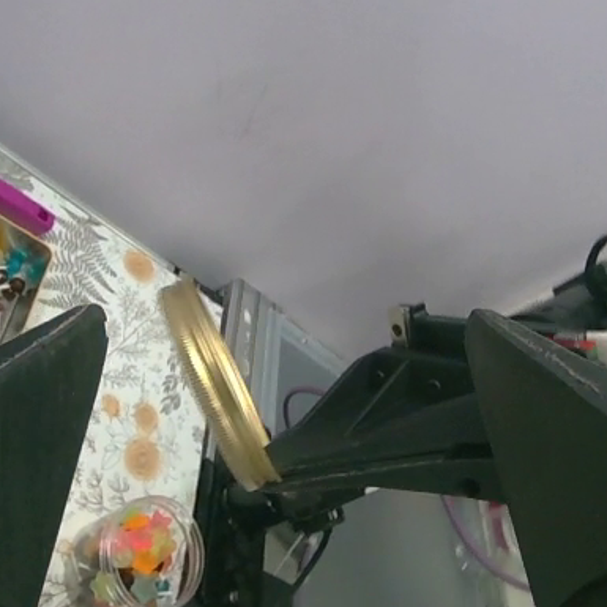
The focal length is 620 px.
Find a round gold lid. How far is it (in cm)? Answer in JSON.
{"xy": [210, 369], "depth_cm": 19.6}
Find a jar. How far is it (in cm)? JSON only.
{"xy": [136, 563], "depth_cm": 45.1}
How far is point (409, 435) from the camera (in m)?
0.234
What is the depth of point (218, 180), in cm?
69.5
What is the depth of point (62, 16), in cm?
57.7
